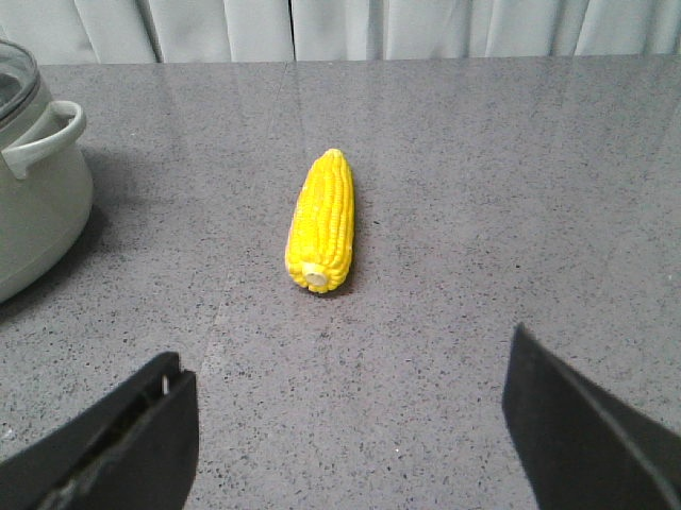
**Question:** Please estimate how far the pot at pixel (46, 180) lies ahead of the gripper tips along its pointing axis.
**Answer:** About 0.286 m along the axis.

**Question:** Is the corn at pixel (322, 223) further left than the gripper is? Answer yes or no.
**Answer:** Yes

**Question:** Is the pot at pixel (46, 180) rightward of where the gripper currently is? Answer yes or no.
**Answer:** No

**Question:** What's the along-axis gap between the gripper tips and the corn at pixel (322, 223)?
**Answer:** The corn at pixel (322, 223): 0.289 m.

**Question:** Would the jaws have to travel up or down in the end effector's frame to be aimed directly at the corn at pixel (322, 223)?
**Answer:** Shift down.

